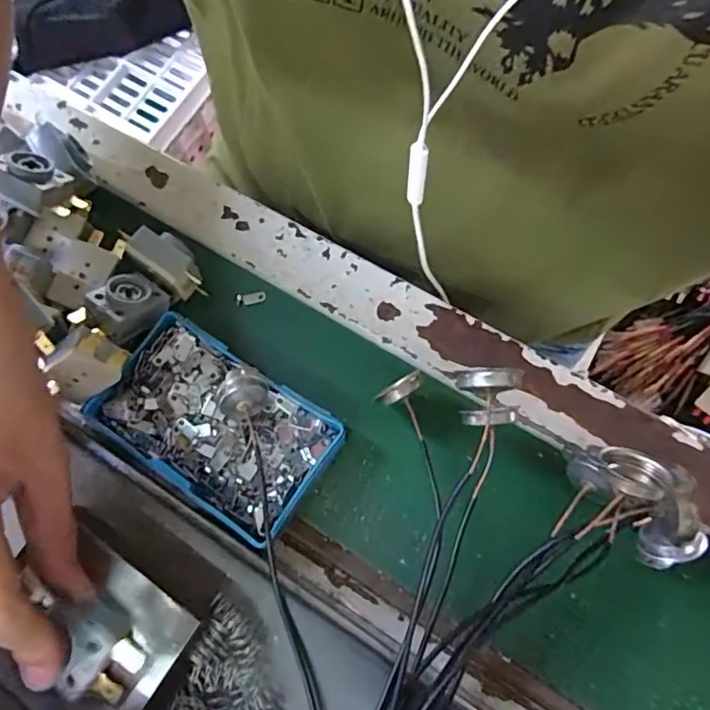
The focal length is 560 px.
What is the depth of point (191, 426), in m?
0.27
